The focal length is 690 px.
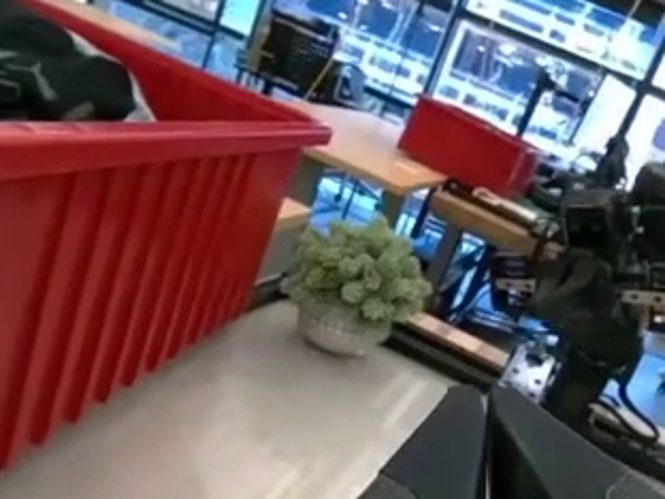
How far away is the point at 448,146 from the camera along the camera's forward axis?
251.7cm

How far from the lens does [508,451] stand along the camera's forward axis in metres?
0.081

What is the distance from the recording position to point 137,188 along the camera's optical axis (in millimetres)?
398

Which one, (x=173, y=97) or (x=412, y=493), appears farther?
(x=173, y=97)

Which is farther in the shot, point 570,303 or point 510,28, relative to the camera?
point 510,28

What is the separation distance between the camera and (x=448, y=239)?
229.4 cm

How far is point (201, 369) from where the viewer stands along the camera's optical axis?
2.081ft

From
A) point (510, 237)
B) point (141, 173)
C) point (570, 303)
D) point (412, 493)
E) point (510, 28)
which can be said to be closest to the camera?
point (412, 493)

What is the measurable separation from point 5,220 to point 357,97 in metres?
4.542

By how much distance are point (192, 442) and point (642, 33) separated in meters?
4.385

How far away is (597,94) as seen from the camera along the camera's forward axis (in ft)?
13.869

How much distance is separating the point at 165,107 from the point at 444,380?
41.9 cm

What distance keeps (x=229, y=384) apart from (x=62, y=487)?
0.663 feet

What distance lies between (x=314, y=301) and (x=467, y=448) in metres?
0.632

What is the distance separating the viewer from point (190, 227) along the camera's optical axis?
0.495m

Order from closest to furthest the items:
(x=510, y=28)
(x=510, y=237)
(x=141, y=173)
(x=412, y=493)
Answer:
(x=412, y=493), (x=141, y=173), (x=510, y=237), (x=510, y=28)

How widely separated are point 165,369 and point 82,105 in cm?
24.6

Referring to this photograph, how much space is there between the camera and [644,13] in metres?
4.122

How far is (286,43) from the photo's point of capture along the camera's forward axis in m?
4.400

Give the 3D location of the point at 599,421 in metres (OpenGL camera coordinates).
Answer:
(0.318, -0.204, -0.778)

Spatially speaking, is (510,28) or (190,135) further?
(510,28)

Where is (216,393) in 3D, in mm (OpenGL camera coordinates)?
(-99, -125, -607)

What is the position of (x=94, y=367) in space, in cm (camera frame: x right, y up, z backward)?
(-14.5, -7.4, -44.2)
